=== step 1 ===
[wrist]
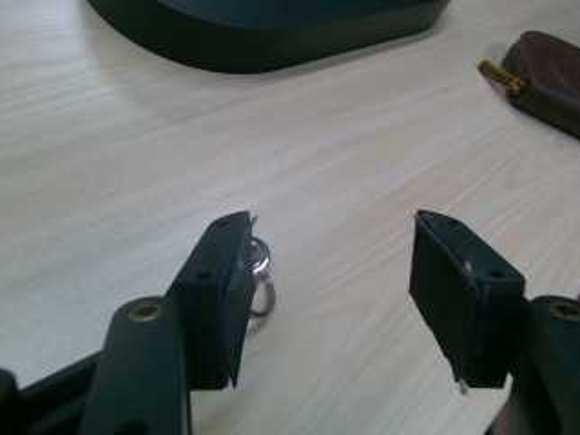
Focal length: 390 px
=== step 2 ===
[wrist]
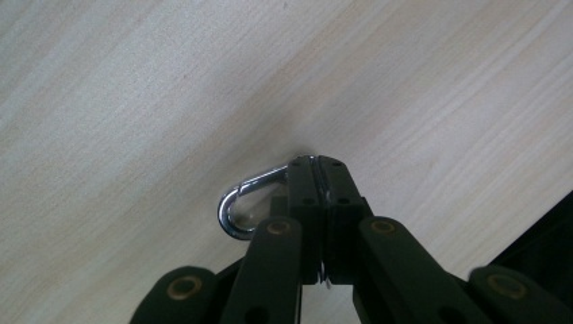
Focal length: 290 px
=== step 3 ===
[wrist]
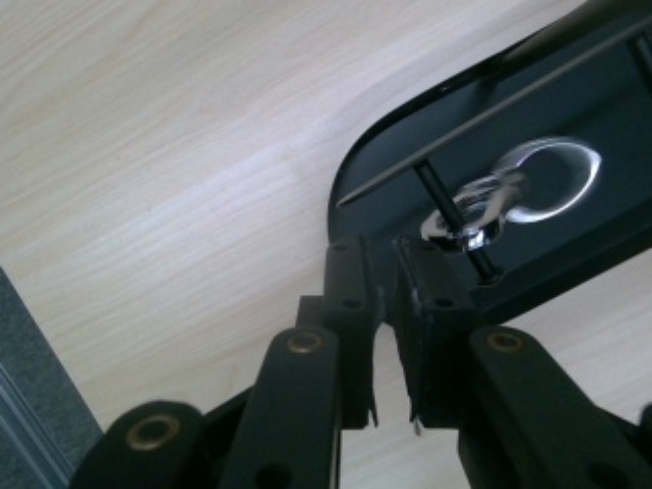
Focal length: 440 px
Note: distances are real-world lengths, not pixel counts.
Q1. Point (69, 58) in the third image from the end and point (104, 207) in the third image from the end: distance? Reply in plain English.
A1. Straight line: 82 mm.

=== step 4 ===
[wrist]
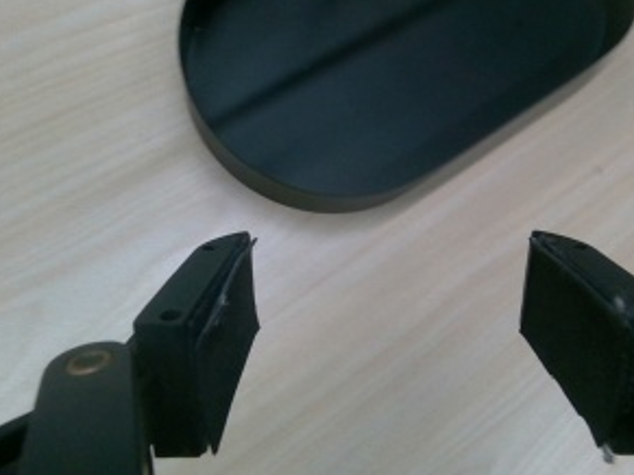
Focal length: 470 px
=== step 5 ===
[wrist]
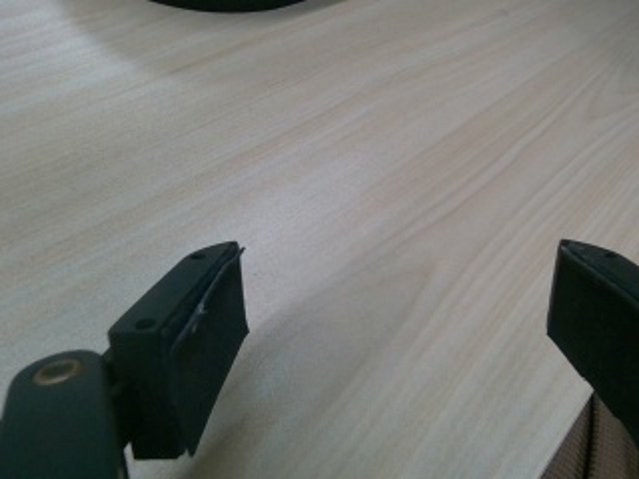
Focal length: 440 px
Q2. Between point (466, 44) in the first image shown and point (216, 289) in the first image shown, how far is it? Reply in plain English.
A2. roughly 334 mm

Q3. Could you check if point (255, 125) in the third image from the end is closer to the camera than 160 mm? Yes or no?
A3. no

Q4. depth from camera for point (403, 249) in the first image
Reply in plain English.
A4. About 196 mm.

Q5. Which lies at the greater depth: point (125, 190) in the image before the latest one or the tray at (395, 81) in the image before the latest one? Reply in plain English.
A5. The tray at (395, 81) in the image before the latest one is further.

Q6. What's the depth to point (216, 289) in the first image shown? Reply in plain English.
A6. The depth is 72 mm.

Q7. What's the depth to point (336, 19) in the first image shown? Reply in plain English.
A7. Looks like 224 mm.

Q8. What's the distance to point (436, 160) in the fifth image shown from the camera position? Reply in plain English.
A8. Around 179 mm.

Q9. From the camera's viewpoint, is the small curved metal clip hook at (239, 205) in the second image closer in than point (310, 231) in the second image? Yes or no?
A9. no

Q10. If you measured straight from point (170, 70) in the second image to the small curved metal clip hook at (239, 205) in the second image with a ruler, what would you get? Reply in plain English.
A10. I get 59 mm.

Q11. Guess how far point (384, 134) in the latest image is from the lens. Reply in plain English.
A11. About 180 mm from the camera.

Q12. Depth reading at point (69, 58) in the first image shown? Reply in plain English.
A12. Maybe 185 mm.

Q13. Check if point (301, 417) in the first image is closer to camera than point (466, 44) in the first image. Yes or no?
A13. yes

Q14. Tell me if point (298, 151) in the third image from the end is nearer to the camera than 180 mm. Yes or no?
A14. no

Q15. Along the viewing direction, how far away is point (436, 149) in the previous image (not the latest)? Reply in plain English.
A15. Roughly 263 mm from the viewpoint.

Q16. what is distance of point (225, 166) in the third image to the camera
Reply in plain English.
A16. Estimated at 305 mm.

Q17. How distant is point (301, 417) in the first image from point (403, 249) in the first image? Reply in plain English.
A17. approx 94 mm

